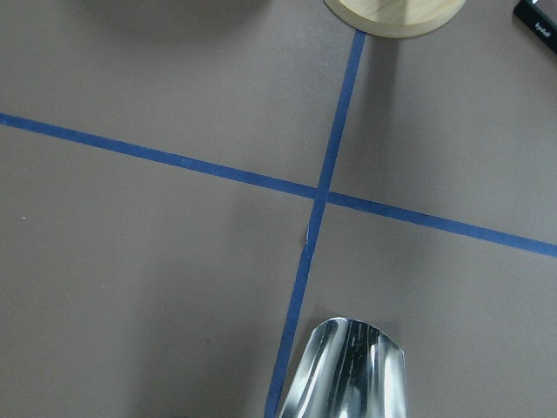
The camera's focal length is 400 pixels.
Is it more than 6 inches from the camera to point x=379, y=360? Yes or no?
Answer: Yes
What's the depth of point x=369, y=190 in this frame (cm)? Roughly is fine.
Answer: 35
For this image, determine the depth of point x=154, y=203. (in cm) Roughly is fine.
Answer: 34
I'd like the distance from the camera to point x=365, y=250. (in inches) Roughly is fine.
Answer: 13
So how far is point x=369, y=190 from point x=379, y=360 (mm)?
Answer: 137
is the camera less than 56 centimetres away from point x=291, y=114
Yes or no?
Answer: Yes
